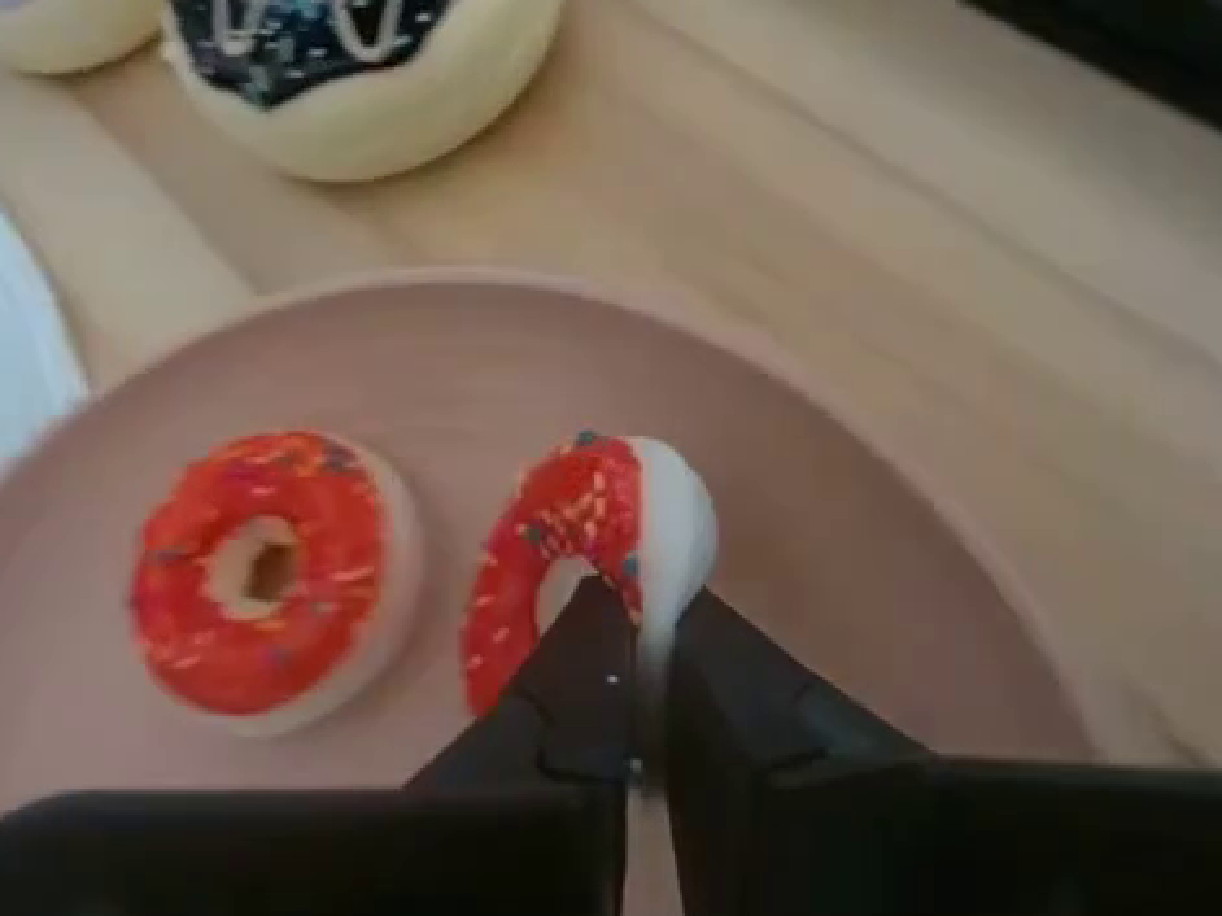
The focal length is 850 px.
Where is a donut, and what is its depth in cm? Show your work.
Pixel: (281, 541)
Endpoints: (276, 434), (276, 733)
Apparent span = 733 − 434 = 299 px
True span ≈ 4.7 cm
Distance from the camera = focal length × true span / apparent span = 850 × 4.7 / 299 = 13.4 cm
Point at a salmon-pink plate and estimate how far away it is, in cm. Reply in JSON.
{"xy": [452, 367], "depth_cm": 14.8}
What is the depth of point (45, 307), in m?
0.19
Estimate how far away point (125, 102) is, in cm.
20.5
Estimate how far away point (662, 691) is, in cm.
8.7
